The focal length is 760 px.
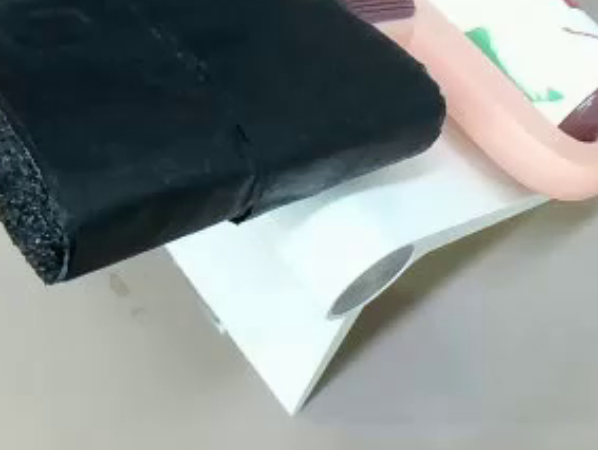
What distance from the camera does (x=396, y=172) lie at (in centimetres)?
16.2

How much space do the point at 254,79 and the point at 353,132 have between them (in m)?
0.020

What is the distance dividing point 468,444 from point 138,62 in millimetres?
158

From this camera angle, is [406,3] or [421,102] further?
[406,3]

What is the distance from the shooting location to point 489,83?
0.560 ft

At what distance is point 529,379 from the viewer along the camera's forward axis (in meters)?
0.223

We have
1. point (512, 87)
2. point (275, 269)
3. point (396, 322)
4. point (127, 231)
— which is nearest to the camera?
point (127, 231)

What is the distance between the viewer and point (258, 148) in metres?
0.123

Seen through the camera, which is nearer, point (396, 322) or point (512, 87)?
point (512, 87)

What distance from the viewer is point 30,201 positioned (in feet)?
0.347

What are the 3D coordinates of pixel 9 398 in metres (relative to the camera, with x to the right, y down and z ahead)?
(-0.112, 0.063, 0.274)

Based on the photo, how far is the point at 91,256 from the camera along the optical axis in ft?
0.350

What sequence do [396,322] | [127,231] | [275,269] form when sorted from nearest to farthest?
[127,231], [275,269], [396,322]

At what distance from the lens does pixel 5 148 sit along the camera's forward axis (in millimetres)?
108

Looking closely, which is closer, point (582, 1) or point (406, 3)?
point (406, 3)

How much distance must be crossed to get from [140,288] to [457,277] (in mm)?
110

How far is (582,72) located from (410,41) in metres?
0.042

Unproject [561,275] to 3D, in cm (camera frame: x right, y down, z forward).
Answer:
(8.1, 1.5, 22.6)

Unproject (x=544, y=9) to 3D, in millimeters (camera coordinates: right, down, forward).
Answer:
(60, -55, 180)

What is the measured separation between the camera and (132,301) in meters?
0.266

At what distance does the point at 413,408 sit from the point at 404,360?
0.051 ft

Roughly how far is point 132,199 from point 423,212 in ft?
0.238

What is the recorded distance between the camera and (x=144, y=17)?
5.21 inches
